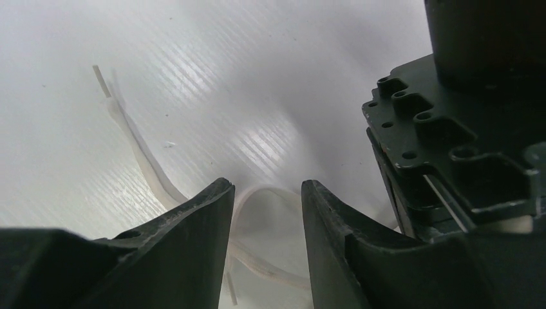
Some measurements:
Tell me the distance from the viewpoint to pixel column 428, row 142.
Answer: 7.1 centimeters
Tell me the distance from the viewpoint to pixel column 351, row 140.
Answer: 18.1 centimeters
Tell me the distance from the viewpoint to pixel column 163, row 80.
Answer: 16.9 centimeters
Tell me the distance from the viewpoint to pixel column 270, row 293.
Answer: 16.8 centimeters
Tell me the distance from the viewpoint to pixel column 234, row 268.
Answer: 16.6 centimeters
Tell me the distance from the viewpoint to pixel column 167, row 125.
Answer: 16.7 centimeters
